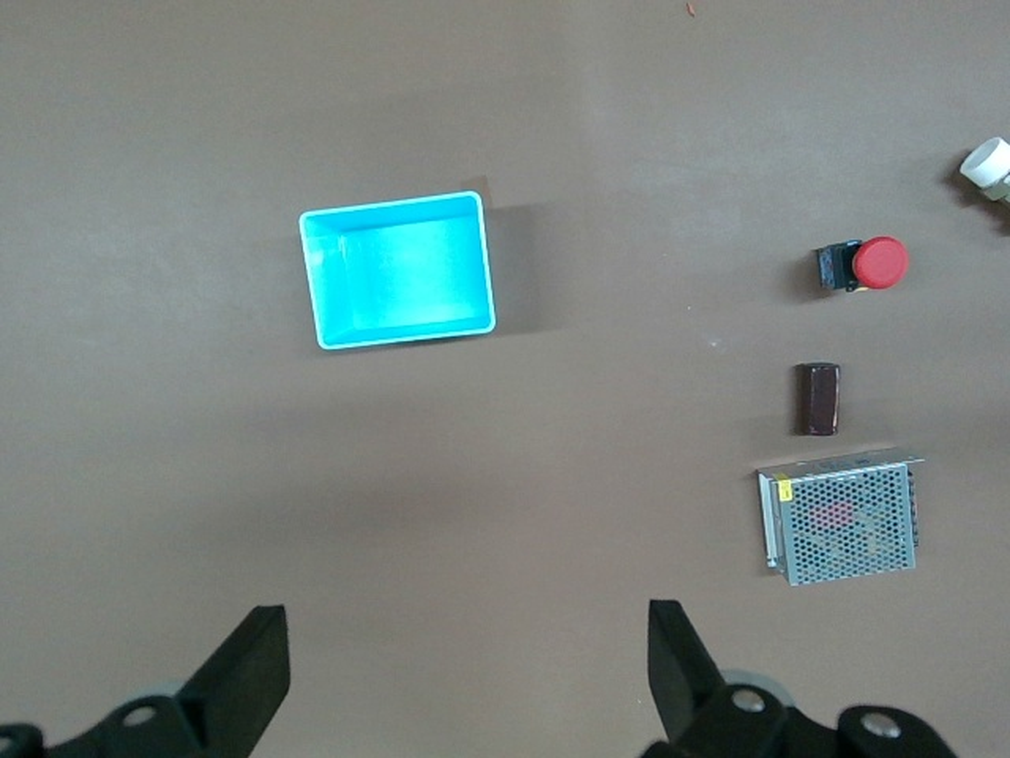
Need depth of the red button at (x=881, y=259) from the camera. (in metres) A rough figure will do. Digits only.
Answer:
0.45
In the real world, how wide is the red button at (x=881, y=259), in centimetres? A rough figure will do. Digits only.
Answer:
4
